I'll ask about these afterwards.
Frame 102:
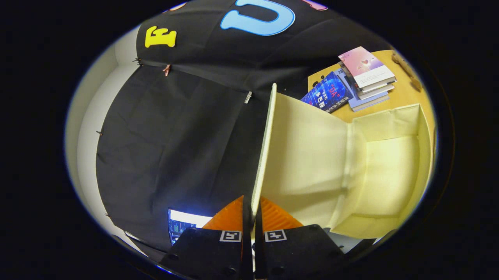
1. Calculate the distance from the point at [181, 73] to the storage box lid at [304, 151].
103.0 cm
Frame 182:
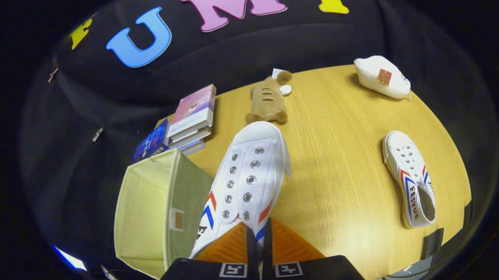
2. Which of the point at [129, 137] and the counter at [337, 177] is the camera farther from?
The point at [129, 137]
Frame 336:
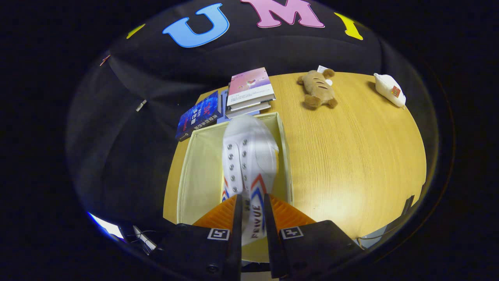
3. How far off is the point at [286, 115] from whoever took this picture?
42.1 cm
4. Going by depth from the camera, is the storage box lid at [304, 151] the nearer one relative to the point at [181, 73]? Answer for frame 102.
Yes
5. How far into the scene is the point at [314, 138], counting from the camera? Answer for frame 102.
18.3 cm
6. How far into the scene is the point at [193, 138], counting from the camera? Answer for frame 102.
71.9 cm
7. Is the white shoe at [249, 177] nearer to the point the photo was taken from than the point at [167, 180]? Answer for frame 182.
Yes
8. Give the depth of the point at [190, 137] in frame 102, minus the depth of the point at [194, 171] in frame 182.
41.8 cm
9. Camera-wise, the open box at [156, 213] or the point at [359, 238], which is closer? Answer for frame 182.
The point at [359, 238]
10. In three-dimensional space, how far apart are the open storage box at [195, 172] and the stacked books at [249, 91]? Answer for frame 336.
33.0 cm
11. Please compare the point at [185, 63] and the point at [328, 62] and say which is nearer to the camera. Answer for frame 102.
The point at [328, 62]
